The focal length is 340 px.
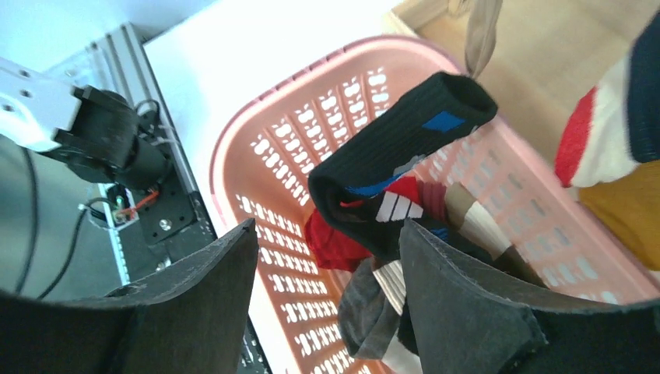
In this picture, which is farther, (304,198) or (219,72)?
(219,72)

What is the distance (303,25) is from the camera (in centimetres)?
50.3

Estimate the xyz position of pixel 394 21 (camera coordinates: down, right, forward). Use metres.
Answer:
(-0.203, 0.076, 0.409)

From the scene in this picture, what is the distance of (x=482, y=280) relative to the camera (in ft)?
0.267

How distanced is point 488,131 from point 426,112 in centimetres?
7.7

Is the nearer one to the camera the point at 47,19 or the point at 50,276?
the point at 50,276

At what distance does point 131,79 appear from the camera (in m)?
0.533

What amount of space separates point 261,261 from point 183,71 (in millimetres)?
414

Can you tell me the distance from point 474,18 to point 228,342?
11.58 inches

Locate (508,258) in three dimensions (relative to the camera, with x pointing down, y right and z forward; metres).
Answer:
(0.059, 0.147, 0.279)

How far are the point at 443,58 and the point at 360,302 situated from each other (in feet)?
0.750

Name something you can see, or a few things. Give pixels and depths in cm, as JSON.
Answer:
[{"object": "black sock", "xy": [405, 132], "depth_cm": 19.3}]

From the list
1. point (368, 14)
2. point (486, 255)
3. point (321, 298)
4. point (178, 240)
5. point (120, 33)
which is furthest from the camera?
point (120, 33)

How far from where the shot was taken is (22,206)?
1.600 ft

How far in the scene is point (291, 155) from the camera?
30.6 cm

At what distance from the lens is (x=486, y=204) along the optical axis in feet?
0.943

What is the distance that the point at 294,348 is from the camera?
0.658 ft

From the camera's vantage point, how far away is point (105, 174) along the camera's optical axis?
1.176ft
